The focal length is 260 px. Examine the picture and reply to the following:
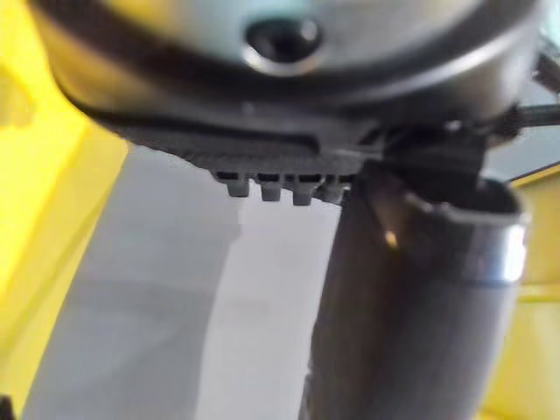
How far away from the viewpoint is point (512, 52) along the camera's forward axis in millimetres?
43

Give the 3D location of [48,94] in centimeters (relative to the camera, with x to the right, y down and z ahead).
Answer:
(-22.9, -12.3, 24.2)

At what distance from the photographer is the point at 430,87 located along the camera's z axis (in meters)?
0.04

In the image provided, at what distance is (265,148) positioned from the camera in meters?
0.06

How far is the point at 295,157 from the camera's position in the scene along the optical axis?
6.3cm

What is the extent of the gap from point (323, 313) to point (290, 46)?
57 millimetres

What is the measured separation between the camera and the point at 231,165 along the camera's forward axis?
7.6cm

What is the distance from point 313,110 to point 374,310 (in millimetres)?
39

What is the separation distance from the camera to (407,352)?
49mm

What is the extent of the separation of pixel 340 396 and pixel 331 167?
0.06 metres

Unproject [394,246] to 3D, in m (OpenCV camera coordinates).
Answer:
(0.018, 0.004, 0.046)

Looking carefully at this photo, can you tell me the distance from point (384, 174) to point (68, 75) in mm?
61

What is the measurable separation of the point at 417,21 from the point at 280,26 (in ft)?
0.07

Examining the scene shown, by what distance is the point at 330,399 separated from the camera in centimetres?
6.4

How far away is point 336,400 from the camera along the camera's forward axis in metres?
0.06

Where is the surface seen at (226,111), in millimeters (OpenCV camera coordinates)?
(-12, -21, 48)

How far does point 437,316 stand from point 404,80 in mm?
40

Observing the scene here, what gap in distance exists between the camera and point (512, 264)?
1.63 inches
